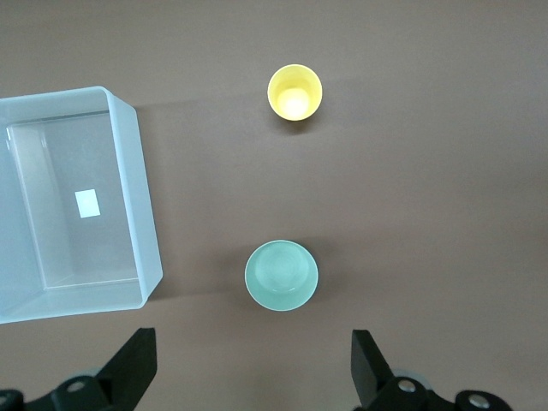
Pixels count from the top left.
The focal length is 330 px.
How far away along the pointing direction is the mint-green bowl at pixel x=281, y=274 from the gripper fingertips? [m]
0.416 m forward.
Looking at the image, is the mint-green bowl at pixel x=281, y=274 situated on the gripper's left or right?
That's right.
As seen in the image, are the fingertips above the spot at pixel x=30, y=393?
Yes.
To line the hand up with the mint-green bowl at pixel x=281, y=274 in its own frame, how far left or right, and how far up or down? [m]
It's 0.018 m right and 0.089 m down.
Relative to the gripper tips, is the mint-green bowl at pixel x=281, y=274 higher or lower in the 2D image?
In the 2D image, the mint-green bowl at pixel x=281, y=274 appears higher than the gripper tips.
